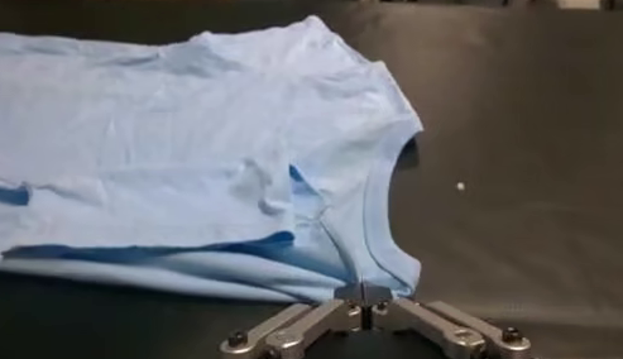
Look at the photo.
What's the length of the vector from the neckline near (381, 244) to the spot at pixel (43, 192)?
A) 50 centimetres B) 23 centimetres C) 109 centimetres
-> B)
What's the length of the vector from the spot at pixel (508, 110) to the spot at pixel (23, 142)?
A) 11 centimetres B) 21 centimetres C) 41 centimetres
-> C)
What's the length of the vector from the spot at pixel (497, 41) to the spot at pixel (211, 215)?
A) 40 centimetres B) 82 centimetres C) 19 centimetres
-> A)
